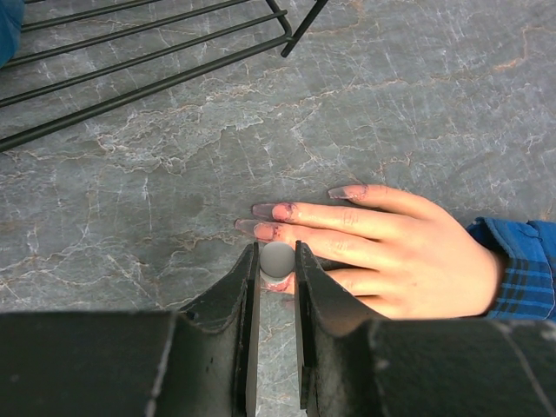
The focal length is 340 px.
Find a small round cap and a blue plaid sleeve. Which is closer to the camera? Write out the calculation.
Small round cap: at (276, 254), depth ≈ 13.7 cm
Blue plaid sleeve: at (527, 288), depth ≈ 23.1 cm
Comparison: 13.7 < 23.1
Closer: small round cap
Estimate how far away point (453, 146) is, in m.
0.31
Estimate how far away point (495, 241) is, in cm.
23.9
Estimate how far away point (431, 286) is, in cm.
21.1
